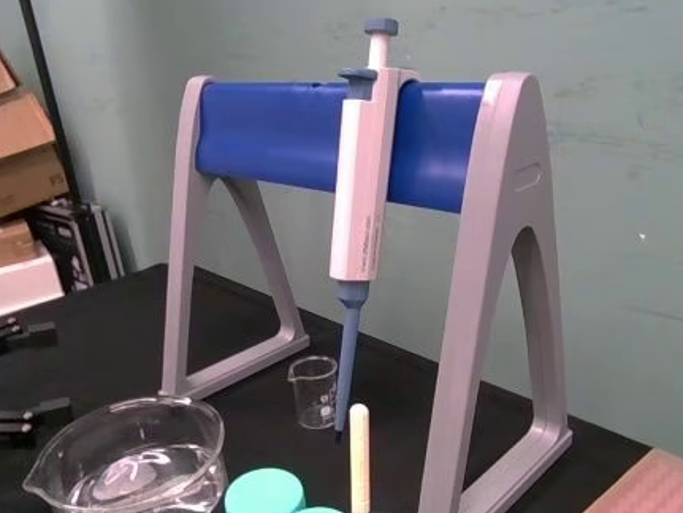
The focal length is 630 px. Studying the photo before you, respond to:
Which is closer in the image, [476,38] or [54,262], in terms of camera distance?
[476,38]

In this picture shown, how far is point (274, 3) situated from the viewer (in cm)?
102.4

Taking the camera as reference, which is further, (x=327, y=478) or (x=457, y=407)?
(x=327, y=478)

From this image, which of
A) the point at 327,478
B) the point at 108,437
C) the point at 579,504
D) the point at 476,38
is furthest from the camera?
the point at 476,38

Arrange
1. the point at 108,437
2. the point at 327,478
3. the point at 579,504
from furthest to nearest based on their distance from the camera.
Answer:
1. the point at 327,478
2. the point at 579,504
3. the point at 108,437

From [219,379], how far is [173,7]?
3.034 ft

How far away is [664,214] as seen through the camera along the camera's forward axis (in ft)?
2.19

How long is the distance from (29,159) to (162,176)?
1.676 feet

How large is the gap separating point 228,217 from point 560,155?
2.568 feet

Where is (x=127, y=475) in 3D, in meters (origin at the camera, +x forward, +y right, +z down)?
(0.313, -0.111, 0.114)

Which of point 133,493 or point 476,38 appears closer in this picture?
point 133,493

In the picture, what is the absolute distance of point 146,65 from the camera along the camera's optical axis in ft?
4.54

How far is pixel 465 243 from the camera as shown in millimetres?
331

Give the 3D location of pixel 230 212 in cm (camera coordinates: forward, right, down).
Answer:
(133.1, -23.6, -9.1)

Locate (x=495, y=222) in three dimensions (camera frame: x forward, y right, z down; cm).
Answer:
(32.0, 7.7, -1.7)

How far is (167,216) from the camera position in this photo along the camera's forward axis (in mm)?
1545

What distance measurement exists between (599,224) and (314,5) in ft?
1.74

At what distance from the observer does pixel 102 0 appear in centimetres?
144.3

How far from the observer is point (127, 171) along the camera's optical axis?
1.63 metres

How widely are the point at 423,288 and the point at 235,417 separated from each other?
1.618ft

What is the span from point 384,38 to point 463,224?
112 mm

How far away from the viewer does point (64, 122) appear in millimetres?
1830

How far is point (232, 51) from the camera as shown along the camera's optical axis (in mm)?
1144
